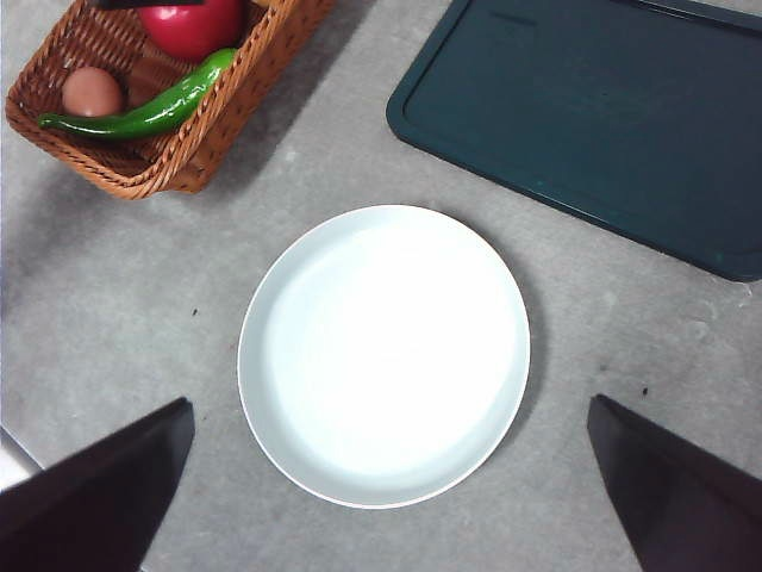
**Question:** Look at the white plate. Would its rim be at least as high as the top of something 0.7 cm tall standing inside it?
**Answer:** yes

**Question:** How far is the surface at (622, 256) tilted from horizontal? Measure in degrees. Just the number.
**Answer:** 0

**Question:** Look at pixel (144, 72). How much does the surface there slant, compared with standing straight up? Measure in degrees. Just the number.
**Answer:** 89

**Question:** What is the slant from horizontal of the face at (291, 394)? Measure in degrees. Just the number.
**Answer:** 4

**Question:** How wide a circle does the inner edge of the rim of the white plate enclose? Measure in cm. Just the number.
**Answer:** 17.6

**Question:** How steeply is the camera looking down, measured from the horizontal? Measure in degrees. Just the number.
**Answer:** 66

